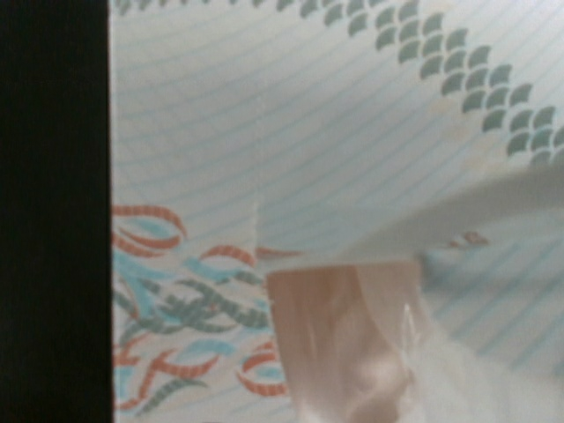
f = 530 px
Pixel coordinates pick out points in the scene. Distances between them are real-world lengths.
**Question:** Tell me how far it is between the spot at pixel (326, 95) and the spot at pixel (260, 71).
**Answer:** 1.3 centimeters

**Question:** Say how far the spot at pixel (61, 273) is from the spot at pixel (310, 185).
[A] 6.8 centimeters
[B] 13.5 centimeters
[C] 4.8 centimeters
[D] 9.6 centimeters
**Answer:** [C] 4.8 centimeters

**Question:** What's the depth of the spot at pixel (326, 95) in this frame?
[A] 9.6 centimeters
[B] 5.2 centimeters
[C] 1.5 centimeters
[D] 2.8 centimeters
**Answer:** [A] 9.6 centimeters

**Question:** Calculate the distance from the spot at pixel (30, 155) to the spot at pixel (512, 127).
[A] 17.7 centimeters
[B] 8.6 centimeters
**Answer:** [B] 8.6 centimeters

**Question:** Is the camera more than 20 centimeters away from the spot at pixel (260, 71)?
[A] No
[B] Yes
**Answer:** [A] No

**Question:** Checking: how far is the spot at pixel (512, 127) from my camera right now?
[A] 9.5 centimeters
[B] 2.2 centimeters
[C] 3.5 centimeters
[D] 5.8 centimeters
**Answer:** [A] 9.5 centimeters

